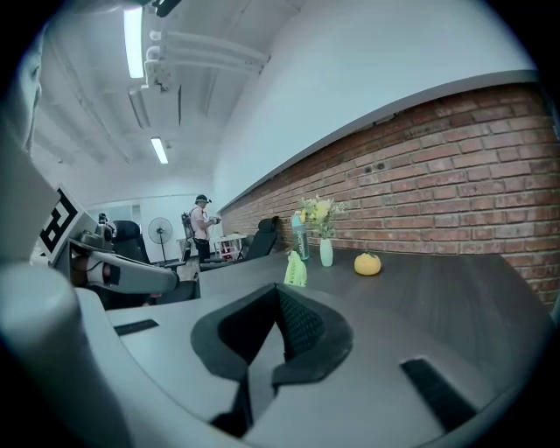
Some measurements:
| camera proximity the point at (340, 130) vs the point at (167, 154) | The point at (340, 130) |
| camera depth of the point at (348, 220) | 76.6 cm |
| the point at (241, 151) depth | 177.7 cm |
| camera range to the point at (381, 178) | 56.9 cm |
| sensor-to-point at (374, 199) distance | 61.8 cm |
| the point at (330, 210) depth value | 59.3 cm |
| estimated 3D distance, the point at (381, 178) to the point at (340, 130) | 33.6 cm |
